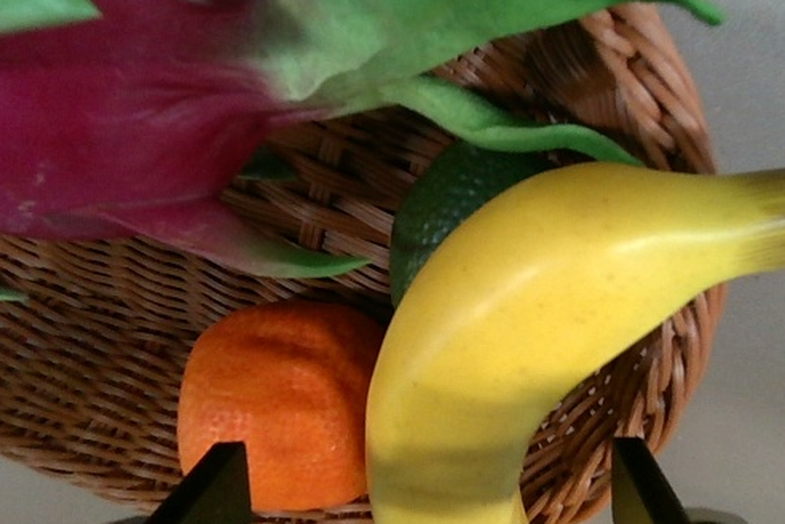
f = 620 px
Where should a robot be, right or left of the banana, to pull it away from the side edge of the picture it's nearest? left
The banana would end up on which side, right or left, if the picture were turned through 180°? left
Would you be wrong to say the brown wicker basket at (x=69, y=376) is in neither the centre nor the right of the picture? no
